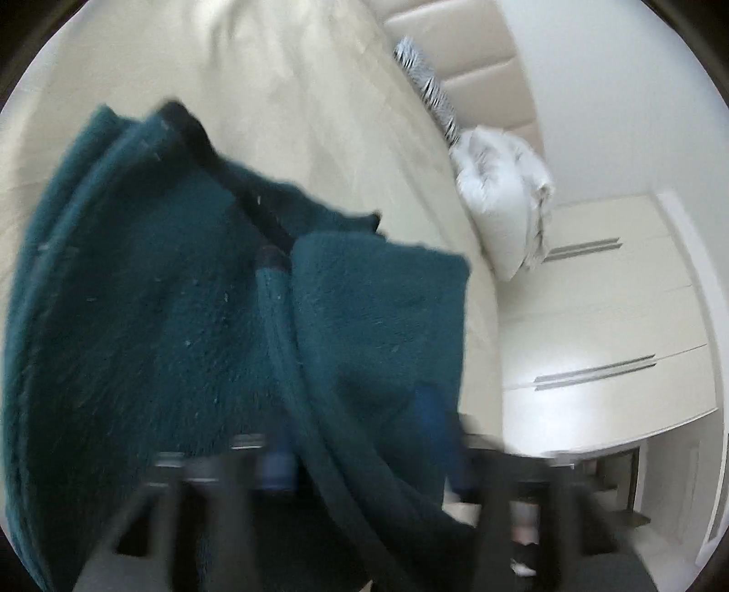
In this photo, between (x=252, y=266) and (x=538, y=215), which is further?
(x=538, y=215)

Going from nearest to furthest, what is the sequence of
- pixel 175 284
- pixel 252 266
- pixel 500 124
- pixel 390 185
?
pixel 175 284, pixel 252 266, pixel 390 185, pixel 500 124

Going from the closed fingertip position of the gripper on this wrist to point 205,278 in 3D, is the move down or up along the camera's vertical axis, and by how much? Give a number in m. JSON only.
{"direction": "up", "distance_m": 0.050}

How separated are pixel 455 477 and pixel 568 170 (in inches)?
95.53

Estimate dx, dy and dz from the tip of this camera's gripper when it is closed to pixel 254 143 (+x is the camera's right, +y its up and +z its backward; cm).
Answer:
(-6.7, 14.1, -0.9)

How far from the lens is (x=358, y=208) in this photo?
245 millimetres

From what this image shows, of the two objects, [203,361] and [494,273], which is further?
[494,273]

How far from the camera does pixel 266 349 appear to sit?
0.119m

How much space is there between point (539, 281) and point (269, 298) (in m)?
2.262

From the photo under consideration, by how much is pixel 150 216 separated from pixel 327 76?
0.289m

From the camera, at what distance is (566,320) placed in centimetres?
164.1

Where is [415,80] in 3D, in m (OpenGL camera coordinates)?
(0.215, 0.970, -0.839)

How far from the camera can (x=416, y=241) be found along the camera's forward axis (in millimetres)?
386

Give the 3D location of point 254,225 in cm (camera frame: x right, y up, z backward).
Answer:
(-5.6, 4.5, -13.0)

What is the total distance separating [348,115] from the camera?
268 millimetres

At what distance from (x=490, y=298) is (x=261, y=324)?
1108mm

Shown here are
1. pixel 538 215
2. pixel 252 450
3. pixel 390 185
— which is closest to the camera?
pixel 252 450

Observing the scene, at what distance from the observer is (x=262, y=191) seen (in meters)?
0.138

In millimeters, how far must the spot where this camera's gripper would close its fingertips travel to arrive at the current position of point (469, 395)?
461

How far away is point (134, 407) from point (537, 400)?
2.042 meters

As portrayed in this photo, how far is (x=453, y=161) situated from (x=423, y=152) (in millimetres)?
587

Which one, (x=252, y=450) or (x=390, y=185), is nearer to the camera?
(x=252, y=450)

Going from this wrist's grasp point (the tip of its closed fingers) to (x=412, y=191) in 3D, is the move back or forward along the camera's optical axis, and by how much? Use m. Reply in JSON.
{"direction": "forward", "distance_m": 0.295}

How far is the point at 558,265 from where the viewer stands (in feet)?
5.941

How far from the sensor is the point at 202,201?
0.104m

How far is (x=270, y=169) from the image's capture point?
15.1 centimetres

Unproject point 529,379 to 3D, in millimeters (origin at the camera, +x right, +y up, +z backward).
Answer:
(1152, -452, -1662)
